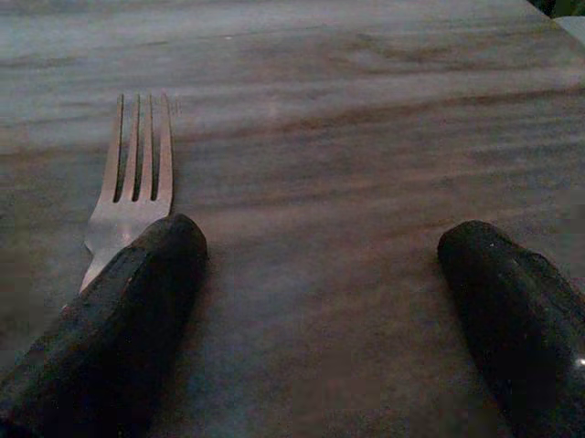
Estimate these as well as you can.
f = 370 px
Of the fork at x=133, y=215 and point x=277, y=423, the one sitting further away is the fork at x=133, y=215.
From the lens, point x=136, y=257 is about 7 cm away.
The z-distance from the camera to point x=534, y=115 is 15 cm.
